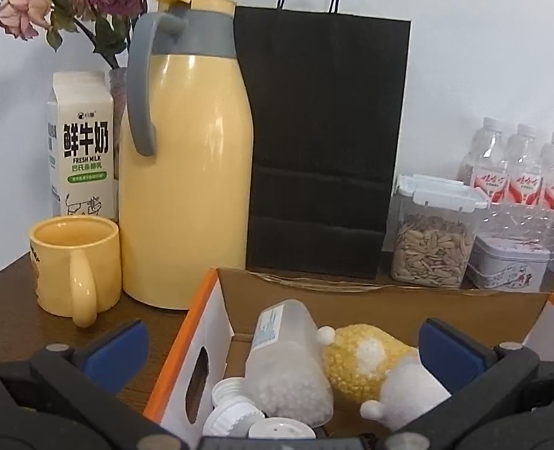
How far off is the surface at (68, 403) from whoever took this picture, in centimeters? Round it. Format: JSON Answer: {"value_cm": 7}
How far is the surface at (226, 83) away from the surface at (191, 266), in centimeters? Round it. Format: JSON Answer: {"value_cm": 18}
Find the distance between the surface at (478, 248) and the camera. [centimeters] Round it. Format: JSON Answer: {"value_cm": 53}
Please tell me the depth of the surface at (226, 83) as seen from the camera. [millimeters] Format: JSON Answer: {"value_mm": 384}
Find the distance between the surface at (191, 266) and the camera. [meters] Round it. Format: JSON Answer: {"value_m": 0.41}
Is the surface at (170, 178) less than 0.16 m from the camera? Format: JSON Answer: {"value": false}
